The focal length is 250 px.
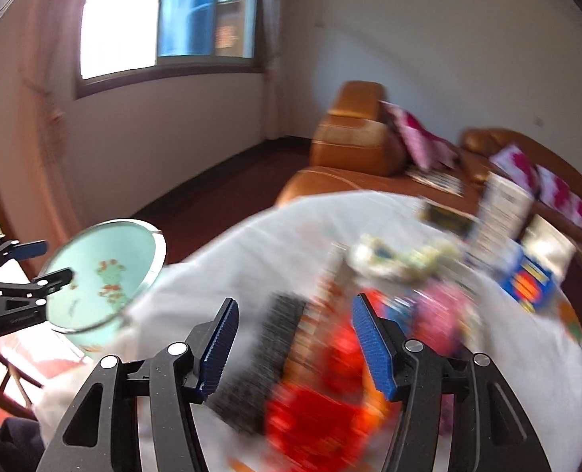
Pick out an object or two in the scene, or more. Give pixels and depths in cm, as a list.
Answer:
- black textured strip (272, 355): 16.0 cm
- basin (96, 280): 34.1 cm
- white-clothed table (255, 237): 29.7 cm

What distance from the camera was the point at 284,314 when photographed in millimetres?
194

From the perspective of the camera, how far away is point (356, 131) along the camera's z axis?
1.104 m

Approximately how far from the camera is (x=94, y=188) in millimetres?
952

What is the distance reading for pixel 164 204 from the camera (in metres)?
1.476

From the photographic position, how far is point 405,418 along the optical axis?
4.4 cm

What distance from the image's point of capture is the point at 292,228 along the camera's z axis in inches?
12.57

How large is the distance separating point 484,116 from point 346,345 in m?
2.823

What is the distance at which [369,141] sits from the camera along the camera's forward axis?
108.4 cm

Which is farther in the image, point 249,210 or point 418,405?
point 249,210

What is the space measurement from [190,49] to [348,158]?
4.562 feet

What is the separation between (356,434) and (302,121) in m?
2.799

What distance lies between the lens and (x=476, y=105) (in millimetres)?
1701

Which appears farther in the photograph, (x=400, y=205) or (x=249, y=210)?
(x=249, y=210)

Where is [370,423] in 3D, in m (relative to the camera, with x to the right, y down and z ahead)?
(0.049, 0.116, 0.114)

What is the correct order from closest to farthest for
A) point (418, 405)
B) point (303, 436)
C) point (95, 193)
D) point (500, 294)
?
point (418, 405) → point (303, 436) → point (500, 294) → point (95, 193)

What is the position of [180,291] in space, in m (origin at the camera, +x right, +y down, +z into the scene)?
(-0.105, 0.053, 0.213)

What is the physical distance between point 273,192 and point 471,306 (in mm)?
1687
